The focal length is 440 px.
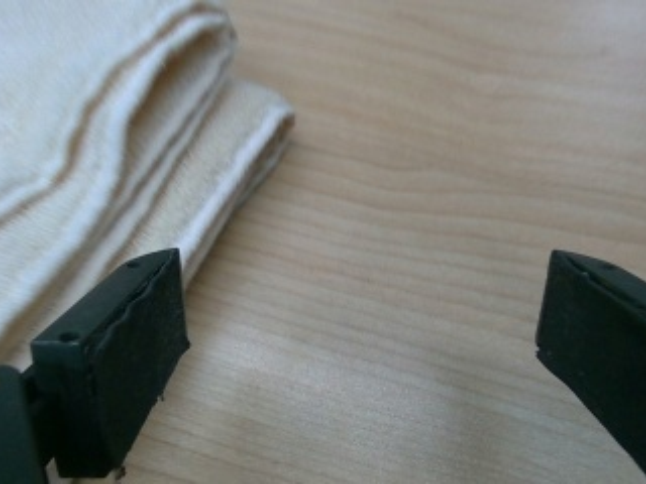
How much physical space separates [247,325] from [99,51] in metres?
0.09

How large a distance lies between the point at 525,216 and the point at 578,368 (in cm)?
8.0

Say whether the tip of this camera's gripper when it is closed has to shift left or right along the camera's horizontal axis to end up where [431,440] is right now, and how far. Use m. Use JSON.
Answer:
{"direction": "right", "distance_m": 0.020}

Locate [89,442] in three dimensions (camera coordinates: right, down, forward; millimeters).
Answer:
(-34, 29, 63)

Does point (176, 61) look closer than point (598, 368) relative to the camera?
No

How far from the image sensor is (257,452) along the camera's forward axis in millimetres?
115

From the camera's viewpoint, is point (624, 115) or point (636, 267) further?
point (624, 115)

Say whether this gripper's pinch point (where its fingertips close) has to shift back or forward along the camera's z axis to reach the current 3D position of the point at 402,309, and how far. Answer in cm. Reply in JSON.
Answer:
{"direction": "forward", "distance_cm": 2.2}

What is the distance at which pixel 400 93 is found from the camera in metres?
0.18

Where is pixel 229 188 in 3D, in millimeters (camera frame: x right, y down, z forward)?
(-29, -16, 135)

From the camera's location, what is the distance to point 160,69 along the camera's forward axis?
0.12 m

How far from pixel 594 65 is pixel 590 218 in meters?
0.08

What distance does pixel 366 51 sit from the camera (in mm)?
199

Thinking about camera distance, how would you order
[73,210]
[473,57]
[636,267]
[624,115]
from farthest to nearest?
[473,57] > [624,115] > [636,267] > [73,210]

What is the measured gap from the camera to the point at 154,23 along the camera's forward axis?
0.409ft

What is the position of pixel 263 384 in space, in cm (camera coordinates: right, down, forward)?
(-1.7, 4.0, 12.4)

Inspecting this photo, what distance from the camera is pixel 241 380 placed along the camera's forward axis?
0.12 meters

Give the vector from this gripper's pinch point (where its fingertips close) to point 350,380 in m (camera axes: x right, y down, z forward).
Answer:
(-0.001, 0.033, 0.012)

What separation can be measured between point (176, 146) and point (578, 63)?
17.3cm

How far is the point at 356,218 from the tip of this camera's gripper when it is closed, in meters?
0.04

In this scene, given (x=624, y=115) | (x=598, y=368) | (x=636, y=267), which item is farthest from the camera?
(x=624, y=115)

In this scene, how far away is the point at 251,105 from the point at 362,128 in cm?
4.7

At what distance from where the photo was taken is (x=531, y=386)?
12.2cm

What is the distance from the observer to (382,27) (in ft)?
0.68

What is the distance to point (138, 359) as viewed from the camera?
72 millimetres

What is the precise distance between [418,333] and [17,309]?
0.10 metres

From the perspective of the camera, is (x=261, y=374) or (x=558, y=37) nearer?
(x=261, y=374)
